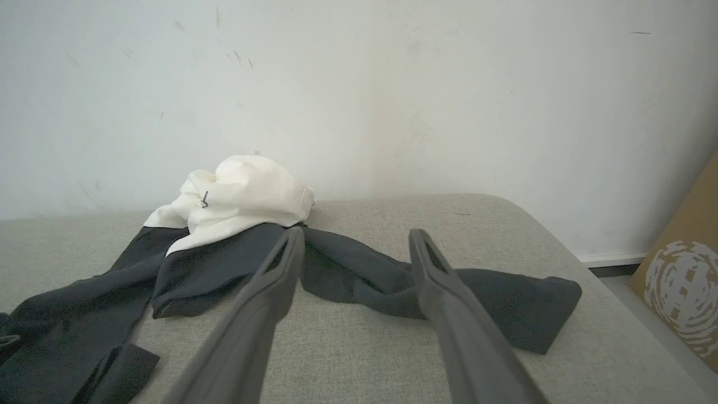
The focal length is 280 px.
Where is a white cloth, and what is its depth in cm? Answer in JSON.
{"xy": [248, 195], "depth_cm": 27.9}
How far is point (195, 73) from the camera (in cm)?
44.5
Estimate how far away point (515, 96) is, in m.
0.467
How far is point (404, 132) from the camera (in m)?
0.503
